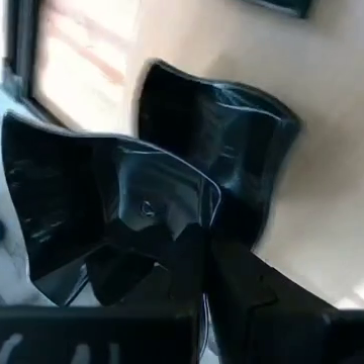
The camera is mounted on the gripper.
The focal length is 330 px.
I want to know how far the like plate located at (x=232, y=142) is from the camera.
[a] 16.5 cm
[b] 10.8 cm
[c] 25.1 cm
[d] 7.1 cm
a
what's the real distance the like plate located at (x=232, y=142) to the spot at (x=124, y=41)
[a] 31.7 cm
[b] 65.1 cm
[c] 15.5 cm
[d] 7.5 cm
a
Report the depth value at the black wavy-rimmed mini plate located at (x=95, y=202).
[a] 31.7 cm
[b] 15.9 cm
b
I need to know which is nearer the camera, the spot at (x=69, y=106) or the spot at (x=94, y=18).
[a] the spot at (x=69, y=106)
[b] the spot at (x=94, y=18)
b
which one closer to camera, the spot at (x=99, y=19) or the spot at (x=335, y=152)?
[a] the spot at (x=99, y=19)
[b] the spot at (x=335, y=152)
b
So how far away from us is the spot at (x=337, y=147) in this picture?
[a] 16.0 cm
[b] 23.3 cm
a
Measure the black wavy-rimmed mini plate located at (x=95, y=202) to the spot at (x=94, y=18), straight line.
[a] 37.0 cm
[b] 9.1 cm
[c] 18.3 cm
a
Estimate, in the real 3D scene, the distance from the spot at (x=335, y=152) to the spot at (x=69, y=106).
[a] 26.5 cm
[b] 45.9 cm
b
